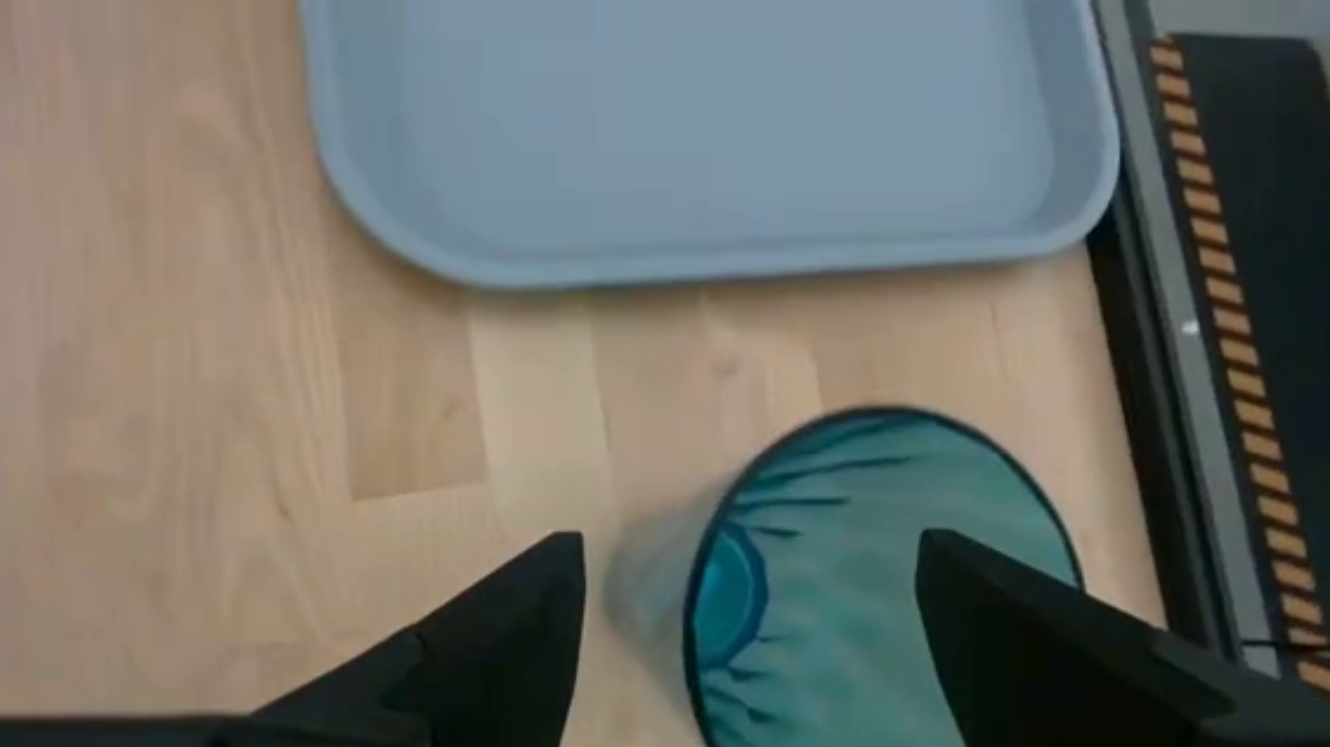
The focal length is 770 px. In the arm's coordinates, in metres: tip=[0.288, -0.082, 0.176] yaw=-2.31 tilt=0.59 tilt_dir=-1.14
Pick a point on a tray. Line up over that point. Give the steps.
Tray: pixel (579, 143)
Spot straight below the gripper: (578, 567)
Offset right in the picture ~ -0.004 m
Offset up in the picture ~ 0.164 m
Picture right, in the arm's axes = (cos(yaw), sin(yaw)) = (cos(-2.31), sin(-2.31)) = (-0.674, -0.739)
Picture up, in the arm's axes = (-sin(yaw), cos(yaw)) = (0.739, -0.674)
Move = offset right * picture right + offset up * picture up = -0.004 * (-0.674, -0.739) + 0.164 * (0.739, -0.674) = (0.124, -0.108) m
Goal = tip + move = (0.288, -0.082) + (0.124, -0.108) = (0.412, -0.190) m
Distance to move = sqrt(0.124**2 + (-0.108)**2) = 0.164 m
Lined up before moving (within 0.02 m)? 0.164 >= 0.02, so no
